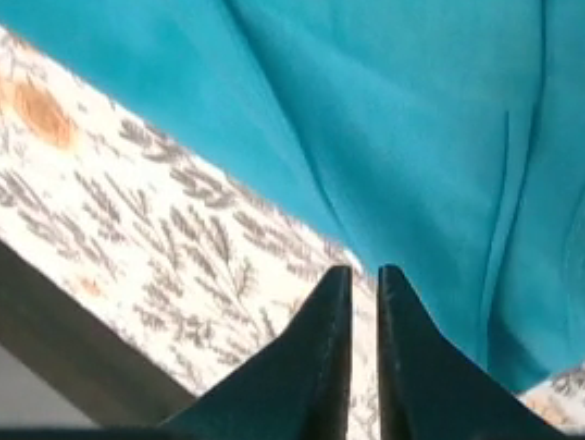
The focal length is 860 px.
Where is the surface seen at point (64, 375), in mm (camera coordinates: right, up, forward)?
(-124, -85, 487)

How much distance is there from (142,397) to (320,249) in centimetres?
20.5

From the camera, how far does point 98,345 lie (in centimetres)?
42.8

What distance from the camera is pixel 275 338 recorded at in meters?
0.109

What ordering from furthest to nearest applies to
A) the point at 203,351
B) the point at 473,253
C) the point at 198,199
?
the point at 203,351 → the point at 198,199 → the point at 473,253

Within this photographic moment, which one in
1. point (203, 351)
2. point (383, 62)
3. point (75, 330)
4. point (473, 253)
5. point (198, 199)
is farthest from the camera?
point (75, 330)

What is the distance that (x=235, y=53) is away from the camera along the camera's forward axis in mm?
220

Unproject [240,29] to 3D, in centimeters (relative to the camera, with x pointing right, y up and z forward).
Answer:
(-1.3, 4.8, 21.7)

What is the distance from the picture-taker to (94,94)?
0.288 meters

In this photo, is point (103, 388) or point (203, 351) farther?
point (103, 388)

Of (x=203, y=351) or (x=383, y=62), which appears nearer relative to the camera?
(x=383, y=62)

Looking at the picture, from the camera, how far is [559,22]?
163 millimetres

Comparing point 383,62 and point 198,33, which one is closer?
point 383,62

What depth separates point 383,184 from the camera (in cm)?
22.2

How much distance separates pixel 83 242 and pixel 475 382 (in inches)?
11.49

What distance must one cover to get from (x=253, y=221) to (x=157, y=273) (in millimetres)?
77

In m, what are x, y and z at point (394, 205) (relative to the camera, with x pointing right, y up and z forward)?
(0.027, 0.004, 0.223)

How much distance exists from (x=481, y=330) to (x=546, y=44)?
8.7cm

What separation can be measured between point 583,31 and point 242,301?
183 mm

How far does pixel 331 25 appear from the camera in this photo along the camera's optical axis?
19.6cm

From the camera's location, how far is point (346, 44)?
0.198m

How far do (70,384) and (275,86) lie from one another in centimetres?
31.9

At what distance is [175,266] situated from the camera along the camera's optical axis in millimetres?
330
